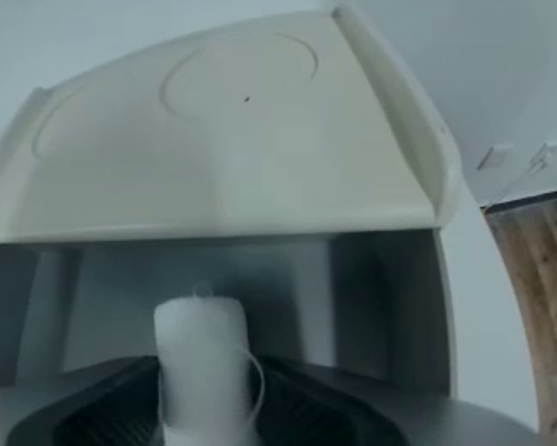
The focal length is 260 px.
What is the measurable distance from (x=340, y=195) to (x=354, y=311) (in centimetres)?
6.8

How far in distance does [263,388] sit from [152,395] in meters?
0.043

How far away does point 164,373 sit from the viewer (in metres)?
0.083

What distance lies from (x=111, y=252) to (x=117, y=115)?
0.283 feet

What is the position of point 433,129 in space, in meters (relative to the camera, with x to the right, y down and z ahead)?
(0.047, -0.028, 0.074)

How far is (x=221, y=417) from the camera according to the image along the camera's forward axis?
79 millimetres

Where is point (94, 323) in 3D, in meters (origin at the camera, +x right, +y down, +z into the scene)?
(-0.108, 0.062, 0.122)

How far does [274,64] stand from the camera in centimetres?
11.0

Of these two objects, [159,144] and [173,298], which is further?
[173,298]

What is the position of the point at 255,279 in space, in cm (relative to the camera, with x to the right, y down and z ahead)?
(-1.1, 2.9, 13.0)

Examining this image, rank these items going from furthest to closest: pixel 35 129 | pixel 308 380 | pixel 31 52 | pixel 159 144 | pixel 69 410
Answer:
pixel 31 52, pixel 35 129, pixel 159 144, pixel 308 380, pixel 69 410

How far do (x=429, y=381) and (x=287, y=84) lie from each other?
0.381 feet

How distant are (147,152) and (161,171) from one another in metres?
0.014

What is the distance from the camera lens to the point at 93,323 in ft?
0.400

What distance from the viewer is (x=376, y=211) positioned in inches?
2.89

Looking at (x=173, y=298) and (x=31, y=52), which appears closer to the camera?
(x=173, y=298)

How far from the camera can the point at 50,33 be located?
0.194 metres

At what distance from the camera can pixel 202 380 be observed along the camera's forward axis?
8.2cm

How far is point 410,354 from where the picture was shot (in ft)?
0.284

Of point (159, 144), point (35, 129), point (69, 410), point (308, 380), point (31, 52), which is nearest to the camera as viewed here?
point (69, 410)

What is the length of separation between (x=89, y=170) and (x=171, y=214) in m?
0.054

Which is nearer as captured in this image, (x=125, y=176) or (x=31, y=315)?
(x=125, y=176)

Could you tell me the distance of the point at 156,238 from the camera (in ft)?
0.256
